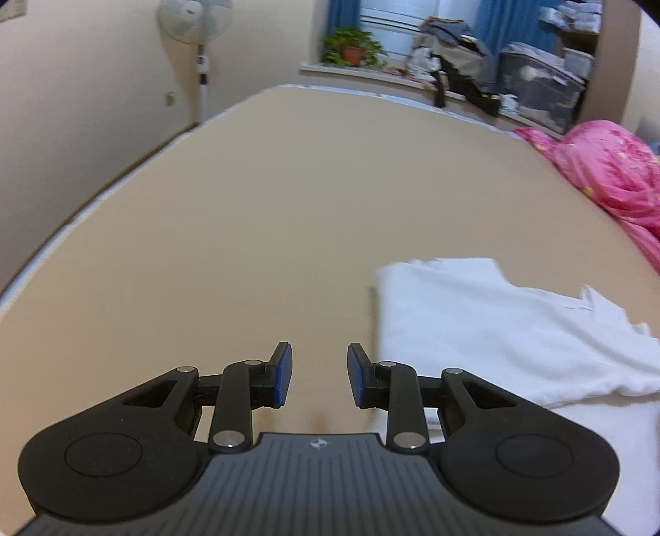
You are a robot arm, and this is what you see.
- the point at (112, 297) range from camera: 11 inches
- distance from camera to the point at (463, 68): 61 inches
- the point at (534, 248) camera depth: 17 inches
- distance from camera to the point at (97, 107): 40 inches
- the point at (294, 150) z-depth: 24 inches
